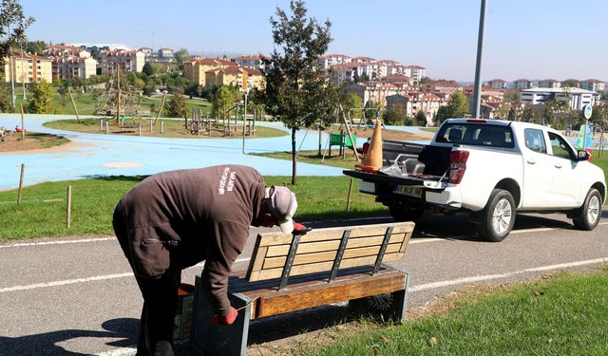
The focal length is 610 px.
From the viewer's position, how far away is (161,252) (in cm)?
356

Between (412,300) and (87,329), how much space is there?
3.16 m

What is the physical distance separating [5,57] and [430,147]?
17772mm

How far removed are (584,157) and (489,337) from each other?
7.38 m

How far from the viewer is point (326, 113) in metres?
17.7

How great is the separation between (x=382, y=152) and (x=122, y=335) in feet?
20.3

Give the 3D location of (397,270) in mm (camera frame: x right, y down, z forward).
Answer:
(855, 842, 5574)

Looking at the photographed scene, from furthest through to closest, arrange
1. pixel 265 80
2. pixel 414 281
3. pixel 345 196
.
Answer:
pixel 265 80, pixel 345 196, pixel 414 281

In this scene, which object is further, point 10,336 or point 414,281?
point 414,281

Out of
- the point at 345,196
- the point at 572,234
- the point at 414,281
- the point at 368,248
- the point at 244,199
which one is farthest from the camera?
the point at 345,196

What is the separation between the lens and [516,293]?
6.48 meters

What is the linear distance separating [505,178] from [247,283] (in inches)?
247

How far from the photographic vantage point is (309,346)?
15.9 feet

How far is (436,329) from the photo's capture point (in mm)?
5027

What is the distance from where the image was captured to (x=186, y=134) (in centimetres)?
3916

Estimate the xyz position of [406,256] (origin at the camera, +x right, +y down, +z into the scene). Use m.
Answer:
(1.41, 1.09, 8.40)

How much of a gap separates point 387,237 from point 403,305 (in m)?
0.64

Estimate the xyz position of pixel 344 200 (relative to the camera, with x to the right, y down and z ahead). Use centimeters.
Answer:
(89, 50, 1344)

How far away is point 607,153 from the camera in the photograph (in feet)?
146

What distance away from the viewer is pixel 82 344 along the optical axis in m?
4.79

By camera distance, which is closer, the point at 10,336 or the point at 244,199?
the point at 244,199

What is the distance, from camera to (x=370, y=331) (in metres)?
5.20

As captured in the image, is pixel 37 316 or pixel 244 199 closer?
pixel 244 199
